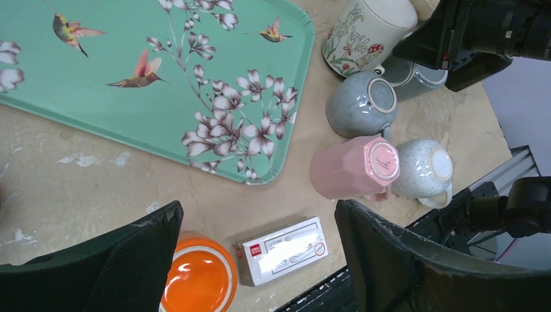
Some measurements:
After a left-right mirror of this image, would the part of the tray at [175, 79] sit in the left or right half?
Right
Which thirds line could the tray at [175, 79] reach without crossing the centre of the frame: right or left?
Left
